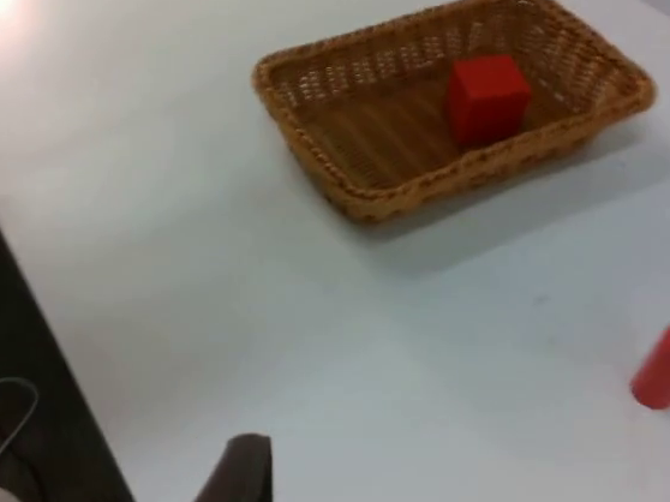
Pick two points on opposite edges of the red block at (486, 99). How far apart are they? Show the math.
True size ≈ 6.6 cm
Endpoints: (447, 105), (530, 93)
Size in the image = sqrt((530 - 447)^2 + (105 - 93)^2) = 84 px
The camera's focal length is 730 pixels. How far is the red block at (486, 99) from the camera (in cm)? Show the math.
Depth = focal length * true size / size in the image = 730 * 6.6 / 84 = 57.4 cm
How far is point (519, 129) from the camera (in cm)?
62.9
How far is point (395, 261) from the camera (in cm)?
55.6
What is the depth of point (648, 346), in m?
0.505
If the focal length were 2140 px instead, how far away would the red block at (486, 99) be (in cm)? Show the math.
Depth = focal length * true size / size in the image = 2140 * 6.6 / 84 = 168.1 cm
